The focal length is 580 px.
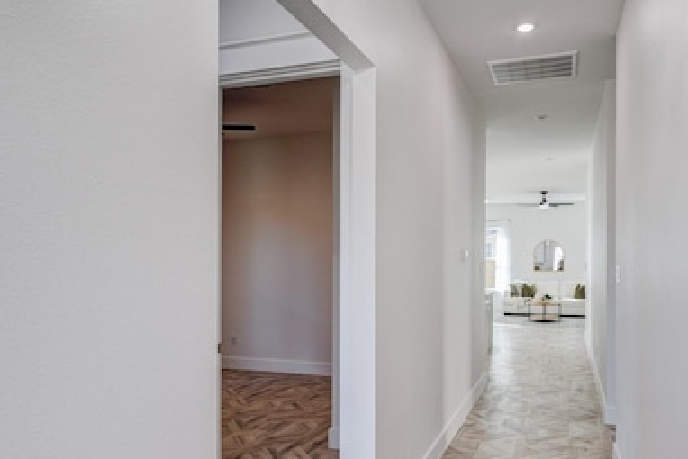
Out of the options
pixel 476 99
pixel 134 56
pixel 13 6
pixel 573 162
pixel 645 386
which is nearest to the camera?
pixel 13 6

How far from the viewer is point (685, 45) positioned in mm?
1562

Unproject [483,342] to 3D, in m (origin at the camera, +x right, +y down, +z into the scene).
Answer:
(1.37, 1.11, 5.49)

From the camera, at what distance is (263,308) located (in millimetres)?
6489

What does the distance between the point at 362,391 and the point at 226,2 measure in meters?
2.06

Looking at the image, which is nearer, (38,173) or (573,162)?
(38,173)

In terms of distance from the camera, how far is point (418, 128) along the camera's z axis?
3058 millimetres

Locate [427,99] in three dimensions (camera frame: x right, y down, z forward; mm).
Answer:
(476, -720, 3274)

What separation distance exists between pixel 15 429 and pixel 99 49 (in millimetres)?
623

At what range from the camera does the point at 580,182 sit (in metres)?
10.1

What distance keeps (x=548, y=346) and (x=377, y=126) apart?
257 inches

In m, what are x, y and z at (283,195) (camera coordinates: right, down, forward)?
(-0.66, -0.37, 6.51)

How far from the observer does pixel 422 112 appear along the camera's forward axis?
315 cm

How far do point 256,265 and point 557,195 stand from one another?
7.74m

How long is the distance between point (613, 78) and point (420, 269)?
2.45 meters

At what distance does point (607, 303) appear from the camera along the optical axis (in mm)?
4378

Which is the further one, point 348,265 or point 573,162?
point 573,162

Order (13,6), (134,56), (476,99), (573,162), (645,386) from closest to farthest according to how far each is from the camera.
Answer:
1. (13,6)
2. (134,56)
3. (645,386)
4. (476,99)
5. (573,162)

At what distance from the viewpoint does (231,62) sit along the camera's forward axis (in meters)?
2.99

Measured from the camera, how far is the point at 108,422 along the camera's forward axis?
39.8 inches

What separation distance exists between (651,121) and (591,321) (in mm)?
5165

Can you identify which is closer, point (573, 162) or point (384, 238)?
point (384, 238)

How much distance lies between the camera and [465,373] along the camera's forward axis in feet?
14.2
